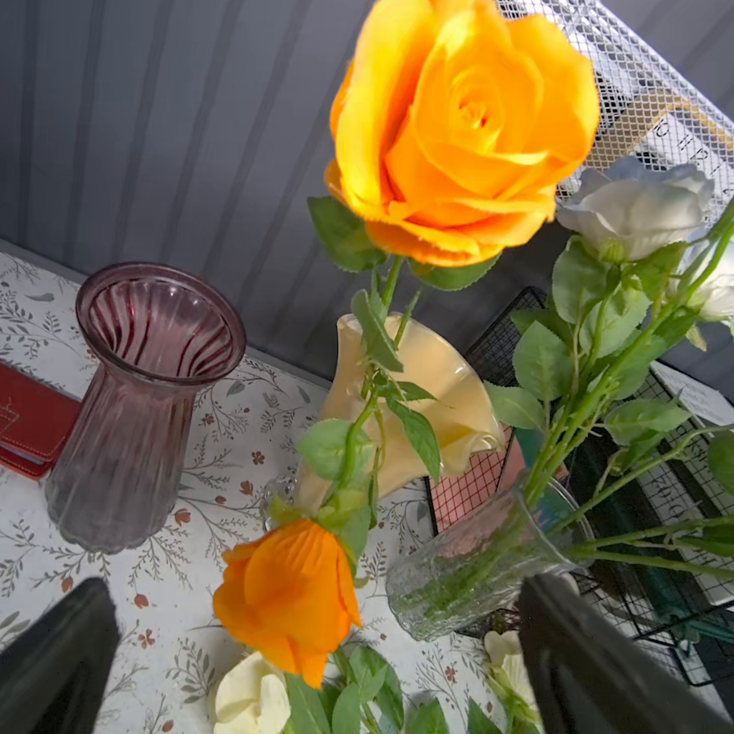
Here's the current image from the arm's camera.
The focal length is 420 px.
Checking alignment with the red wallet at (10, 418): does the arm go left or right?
Left.
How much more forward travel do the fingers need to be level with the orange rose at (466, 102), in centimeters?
Approximately 6.5 cm.
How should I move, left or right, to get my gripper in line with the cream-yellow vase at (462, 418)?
Right.
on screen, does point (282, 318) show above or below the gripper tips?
Above.
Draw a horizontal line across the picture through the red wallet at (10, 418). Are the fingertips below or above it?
Below.
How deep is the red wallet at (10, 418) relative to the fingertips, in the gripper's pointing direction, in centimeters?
Approximately 23.5 cm.
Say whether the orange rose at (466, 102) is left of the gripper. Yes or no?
No.
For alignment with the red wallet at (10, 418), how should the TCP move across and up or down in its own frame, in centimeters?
Left by 25.6 cm, then down by 11.7 cm.
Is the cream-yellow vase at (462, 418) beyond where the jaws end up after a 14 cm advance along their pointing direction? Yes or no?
Yes.
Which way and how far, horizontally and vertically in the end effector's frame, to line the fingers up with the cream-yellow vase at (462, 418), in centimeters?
Right by 12.1 cm, then down by 10.8 cm.
